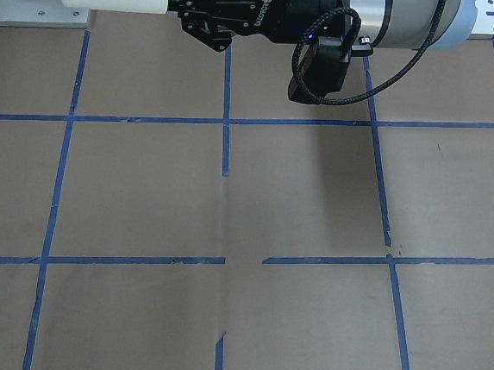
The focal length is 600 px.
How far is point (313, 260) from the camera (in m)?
0.858
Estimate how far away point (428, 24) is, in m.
0.590
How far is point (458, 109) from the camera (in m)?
0.999
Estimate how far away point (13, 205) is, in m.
0.877
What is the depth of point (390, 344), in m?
0.804
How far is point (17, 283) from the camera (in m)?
0.824
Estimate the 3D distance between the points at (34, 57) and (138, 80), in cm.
18.7
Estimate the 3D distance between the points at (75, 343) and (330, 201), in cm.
40.7
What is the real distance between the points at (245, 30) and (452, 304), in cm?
49.3
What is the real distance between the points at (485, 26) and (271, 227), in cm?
55.7
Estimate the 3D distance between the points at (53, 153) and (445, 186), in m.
0.609
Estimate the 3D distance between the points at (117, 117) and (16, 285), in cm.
30.0
